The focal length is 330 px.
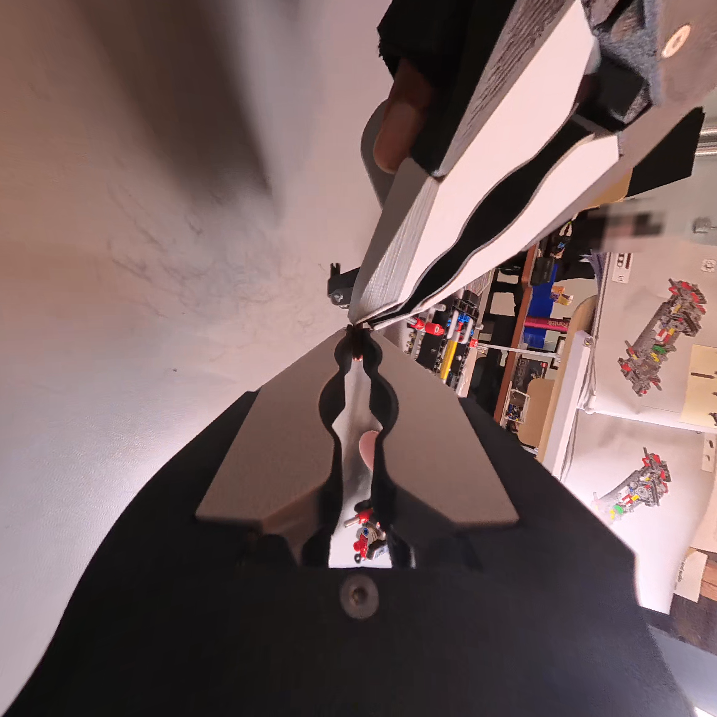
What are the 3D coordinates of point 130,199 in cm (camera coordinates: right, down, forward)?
(-6.8, -4.8, 10.2)

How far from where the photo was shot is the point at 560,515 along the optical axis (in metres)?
0.06

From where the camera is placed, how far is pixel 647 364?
429mm

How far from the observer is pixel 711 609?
2190 mm

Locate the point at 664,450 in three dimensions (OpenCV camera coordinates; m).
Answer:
(0.402, 0.121, 0.432)

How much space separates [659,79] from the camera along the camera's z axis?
0.09 metres

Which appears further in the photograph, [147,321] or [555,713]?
[147,321]

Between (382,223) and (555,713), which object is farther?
(382,223)

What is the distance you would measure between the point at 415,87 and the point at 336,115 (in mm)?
99

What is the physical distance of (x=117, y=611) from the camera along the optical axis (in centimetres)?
5.1

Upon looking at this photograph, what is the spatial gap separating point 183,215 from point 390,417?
99mm

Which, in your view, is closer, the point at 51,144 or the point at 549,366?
the point at 51,144

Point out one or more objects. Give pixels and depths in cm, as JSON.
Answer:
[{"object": "open instruction booklet", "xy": [671, 351], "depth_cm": 42.6}]

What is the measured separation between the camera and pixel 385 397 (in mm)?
100

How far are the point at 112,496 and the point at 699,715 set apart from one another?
700 mm

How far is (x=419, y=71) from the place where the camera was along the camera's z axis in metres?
0.09

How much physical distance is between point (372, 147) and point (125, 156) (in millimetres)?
78

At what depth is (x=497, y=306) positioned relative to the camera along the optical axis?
3.09 metres
